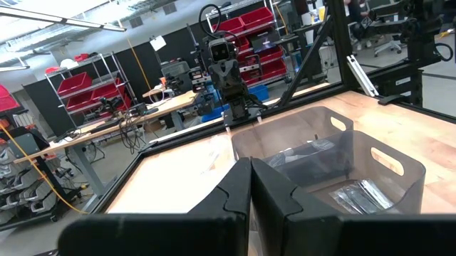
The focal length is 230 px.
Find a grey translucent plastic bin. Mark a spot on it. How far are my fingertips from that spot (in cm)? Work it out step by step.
Where the fingertips would meet: pixel (251, 170), depth ≈ 11.0 cm
Grey translucent plastic bin: pixel (283, 134), depth ≈ 47.6 cm
Ahead = object depth − fingertip depth = 47.6 − 11.0 = 36.6 cm
Right of the fingertips ≈ 10.0 cm
Down from the fingertips ≈ -1.2 cm
Total distance = √(ahead² + right² + down²) = √(36.6² + 10.0² + (-1.2)²) = 38.0 cm
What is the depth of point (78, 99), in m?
4.53
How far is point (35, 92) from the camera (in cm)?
442.0
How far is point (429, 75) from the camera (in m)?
2.89
